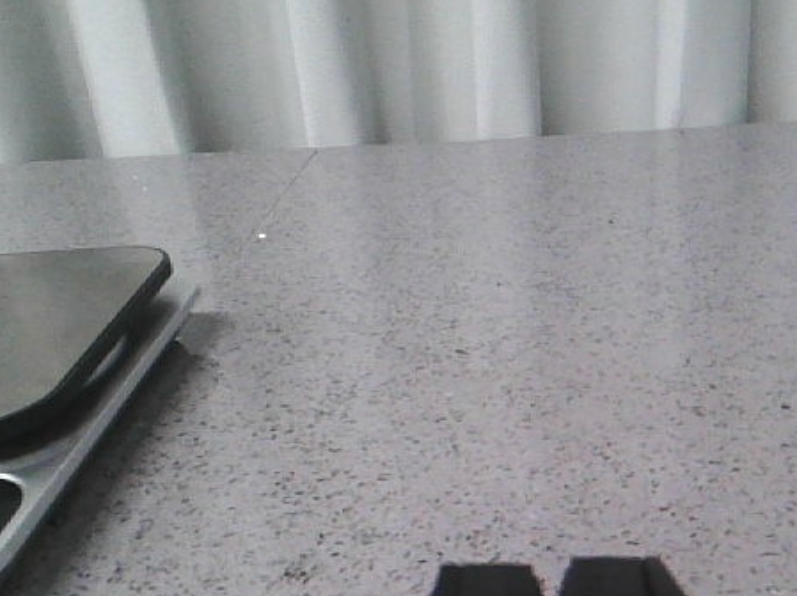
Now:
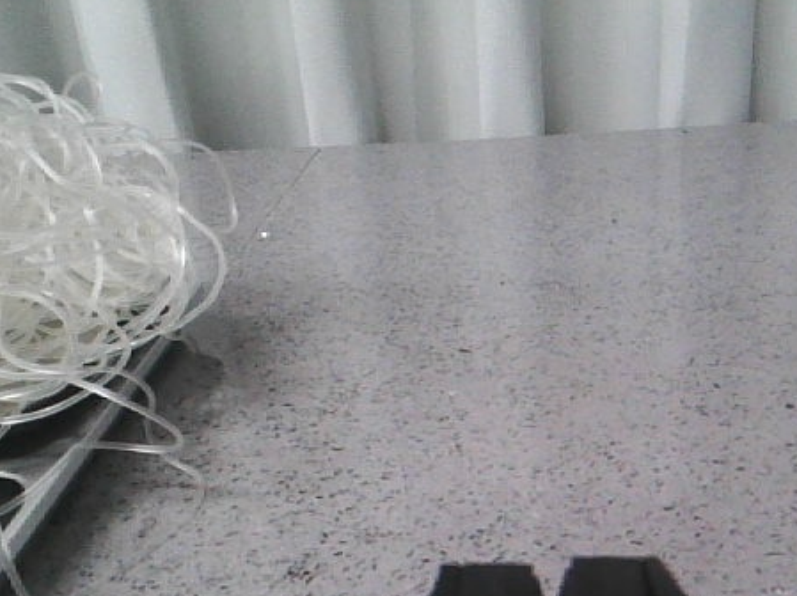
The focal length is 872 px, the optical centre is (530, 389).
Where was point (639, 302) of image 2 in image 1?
[636, 303]
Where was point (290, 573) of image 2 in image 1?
[286, 574]
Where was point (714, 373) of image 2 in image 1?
[710, 374]
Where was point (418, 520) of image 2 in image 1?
[414, 521]
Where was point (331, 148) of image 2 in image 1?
[328, 149]
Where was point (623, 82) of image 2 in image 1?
[620, 83]
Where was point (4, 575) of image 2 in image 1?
[2, 576]
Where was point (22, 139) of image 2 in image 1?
moved
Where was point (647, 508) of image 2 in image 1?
[642, 508]
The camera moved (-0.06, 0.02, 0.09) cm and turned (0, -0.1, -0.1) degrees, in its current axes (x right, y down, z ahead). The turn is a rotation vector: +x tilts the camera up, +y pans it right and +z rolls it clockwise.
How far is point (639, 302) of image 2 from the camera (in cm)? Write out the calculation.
In image 1: (636, 303)
Lens distortion: small
Corrected for the turn = (636, 303) rotated by (0, 0.1, 0.1) degrees = (638, 303)
Disparity in x = 638 − 639 = -1 px, too small to triangulate
Estimated depth ≈ 38.5 cm
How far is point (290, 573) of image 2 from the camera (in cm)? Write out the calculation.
In image 1: (286, 574)
Lens distortion: small
Corrected for the turn = (286, 574) rotated by (0, 0.1, 0.1) degrees = (287, 573)
Disparity in x = 287 − 290 = -3 px, too small to triangulate
Estimated depth ≈ 23.9 cm
